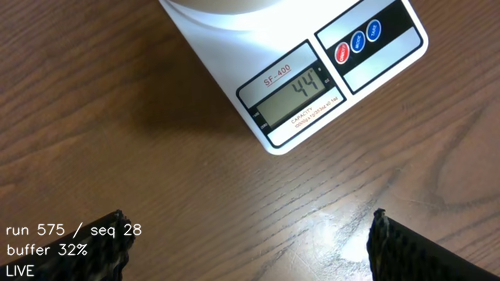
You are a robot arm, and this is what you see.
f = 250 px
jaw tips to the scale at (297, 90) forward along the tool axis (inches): 4.7
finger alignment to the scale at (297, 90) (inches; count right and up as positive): +1.4, +0.9
